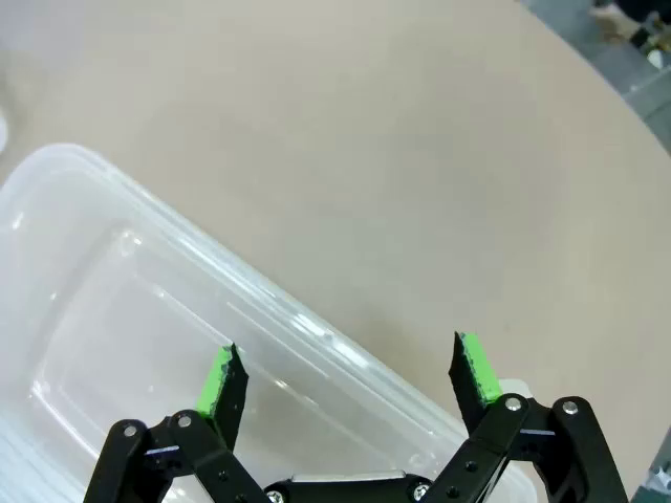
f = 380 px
Input: How much further away from here is the point at column 493, row 33 than the point at column 252, row 204?
Output: 1.8in
Input: Work out how far the point at column 370, row 402 is from the point at column 493, row 33.
Output: 13.1in
Input: If you measured straight from the point at column 190, row 387 to the point at column 252, row 204 with a ruler, what would you get?
Output: 5.0in
Input: 4.4in: is the point at column 423, row 216 farther than that from the camera?
Output: yep
Input: Let me know the depth of the point at column 370, row 402.
Output: 9.5in
Input: Say whether the point at column 190, row 387 is located less than 20in from the camera that shot this.
Output: yep
Input: i need the depth for the point at column 111, row 58
Output: 9.5in
